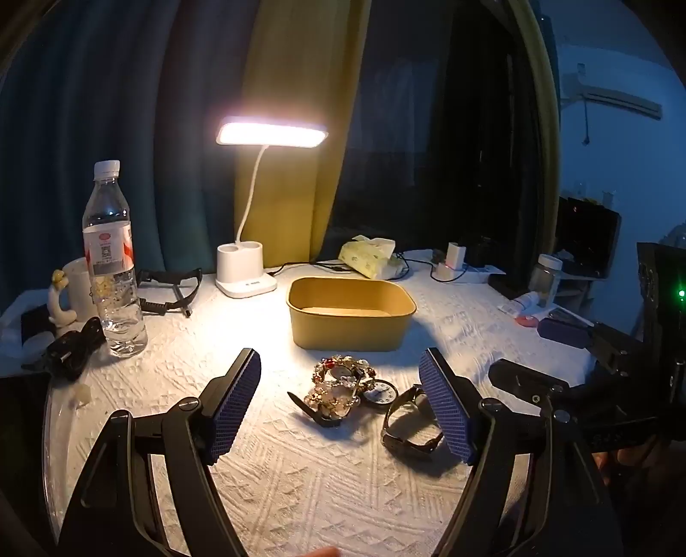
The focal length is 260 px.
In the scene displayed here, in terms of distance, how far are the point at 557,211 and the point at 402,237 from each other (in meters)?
0.69

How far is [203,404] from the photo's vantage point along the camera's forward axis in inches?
2.88

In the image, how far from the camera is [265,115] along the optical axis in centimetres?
41.7

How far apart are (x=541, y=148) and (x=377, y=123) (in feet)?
2.28

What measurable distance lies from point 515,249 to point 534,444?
3.822ft

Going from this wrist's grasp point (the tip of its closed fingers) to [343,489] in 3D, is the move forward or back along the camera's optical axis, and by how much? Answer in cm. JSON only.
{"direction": "forward", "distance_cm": 1.9}

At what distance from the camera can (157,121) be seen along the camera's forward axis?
1.059 feet

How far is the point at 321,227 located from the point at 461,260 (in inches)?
13.40

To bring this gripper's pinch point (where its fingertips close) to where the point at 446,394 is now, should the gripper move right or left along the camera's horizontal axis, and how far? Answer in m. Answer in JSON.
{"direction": "right", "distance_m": 0.039}

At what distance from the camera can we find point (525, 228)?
90.4 centimetres

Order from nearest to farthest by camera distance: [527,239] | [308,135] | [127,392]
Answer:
[127,392] < [308,135] < [527,239]

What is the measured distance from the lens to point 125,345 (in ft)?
0.75

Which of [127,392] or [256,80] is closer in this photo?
[127,392]

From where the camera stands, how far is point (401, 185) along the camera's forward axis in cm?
85.4

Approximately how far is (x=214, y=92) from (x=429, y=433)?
60.9 cm

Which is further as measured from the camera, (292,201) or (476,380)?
(292,201)

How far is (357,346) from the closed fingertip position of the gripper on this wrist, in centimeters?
19.3

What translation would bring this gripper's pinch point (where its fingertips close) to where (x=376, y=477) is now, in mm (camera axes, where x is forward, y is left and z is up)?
(30, -28, -117)

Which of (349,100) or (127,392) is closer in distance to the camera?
(127,392)

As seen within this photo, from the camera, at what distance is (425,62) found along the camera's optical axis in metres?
0.95

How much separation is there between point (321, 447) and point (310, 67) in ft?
1.94

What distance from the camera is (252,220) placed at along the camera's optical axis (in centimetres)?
51.0

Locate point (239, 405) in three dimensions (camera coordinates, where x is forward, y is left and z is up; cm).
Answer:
(8.7, 3.8, -4.7)

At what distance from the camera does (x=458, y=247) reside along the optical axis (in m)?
0.57

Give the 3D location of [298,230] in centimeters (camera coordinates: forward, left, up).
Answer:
(56.3, 9.2, 10.9)

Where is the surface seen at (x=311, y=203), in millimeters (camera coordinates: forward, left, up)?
(544, 61, 164)

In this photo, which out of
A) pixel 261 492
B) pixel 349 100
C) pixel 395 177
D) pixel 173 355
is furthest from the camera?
pixel 395 177
